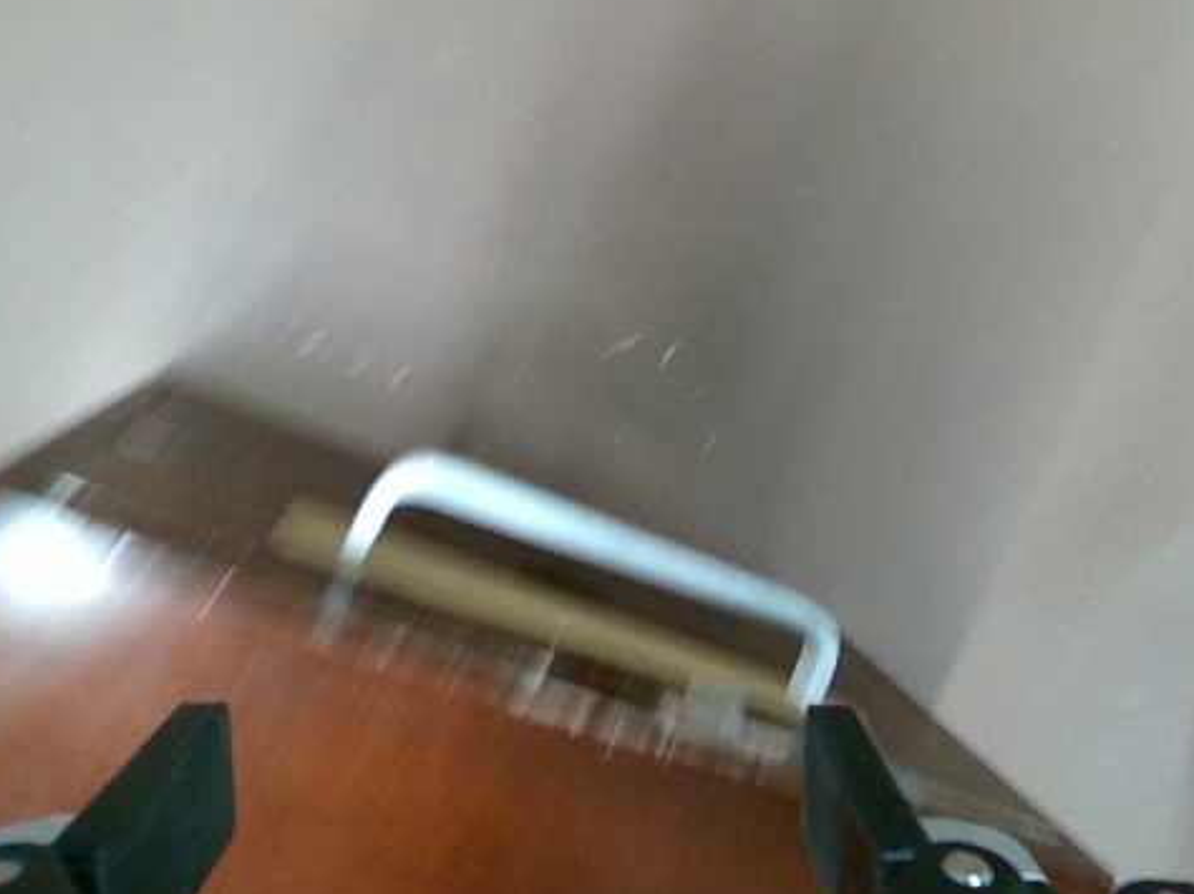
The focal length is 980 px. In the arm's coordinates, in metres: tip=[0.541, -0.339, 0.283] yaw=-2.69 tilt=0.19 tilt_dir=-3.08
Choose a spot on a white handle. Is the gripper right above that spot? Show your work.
White handle: pixel (454, 487)
Spot straight below the gripper: (463, 488)
Offset right in the image ~ -0.003 m
Offset up in the image ~ 0.001 m
Image right, in the arm's axes = (cos(yaw), sin(yaw)) = (cos(-2.69), sin(-2.69)) = (-0.900, -0.436)
Image up, in the arm's axes = (-sin(yaw), cos(yaw)) = (0.436, -0.900)
Move = offset right * image right + offset up * image up = -0.003 * (-0.900, -0.436) + 0.001 * (0.436, -0.900) = (0.003, 0.000) m
Target = tip + move = (0.541, -0.339) + (0.003, 0.000) = (0.544, -0.339) m
Distance to move = sqrt(0.003**2 + 0.000**2) = 0.003 m
Lined up (within 0.02 m)? 0.003 < 0.02, so yes
